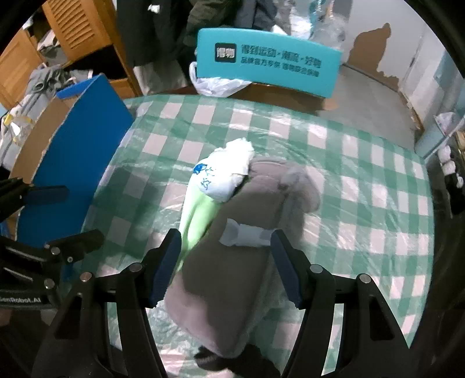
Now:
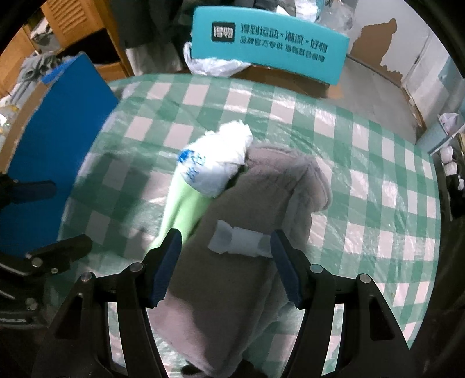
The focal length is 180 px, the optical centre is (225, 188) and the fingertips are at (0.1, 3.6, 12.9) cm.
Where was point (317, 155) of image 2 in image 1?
[311, 165]
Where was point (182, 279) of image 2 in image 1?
[197, 270]
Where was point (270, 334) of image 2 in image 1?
[273, 321]
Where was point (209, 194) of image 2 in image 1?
[219, 199]
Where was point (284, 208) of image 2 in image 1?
[280, 209]
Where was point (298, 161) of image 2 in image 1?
[291, 170]
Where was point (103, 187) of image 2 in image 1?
[124, 196]
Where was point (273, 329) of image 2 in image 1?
[276, 317]
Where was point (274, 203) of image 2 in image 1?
[272, 205]
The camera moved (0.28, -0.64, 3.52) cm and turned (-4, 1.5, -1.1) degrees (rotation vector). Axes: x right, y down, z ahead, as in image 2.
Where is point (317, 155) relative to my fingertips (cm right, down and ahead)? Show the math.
Same point in image 1: (311, 165)
Lens distortion: too large to triangulate
Depth by eye ≈ 19.7 cm
Right of the camera ≈ 11.4 cm
Down from the camera ≈ -4.0 cm
From the fingertips = (right, down, depth) - fingertips = (11.4, -4.0, 19.7) - (0.1, 3.6, 12.9) = (11.3, -7.6, 6.8) cm
Is that point where the fingertips would close? no
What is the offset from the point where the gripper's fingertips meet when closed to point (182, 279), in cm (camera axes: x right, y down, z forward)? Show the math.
Same point in image 1: (197, 270)
Lens distortion: too large to triangulate
Depth by eye ≈ 12.7 cm
Right of the camera ≈ -3.4 cm
Down from the camera ≈ 7.3 cm
From the fingertips = (right, down, depth) - fingertips = (-3.4, 7.3, 12.7) - (0.1, 3.6, 12.9) = (-3.5, 3.7, -0.2) cm
Is that point where the fingertips would close? no
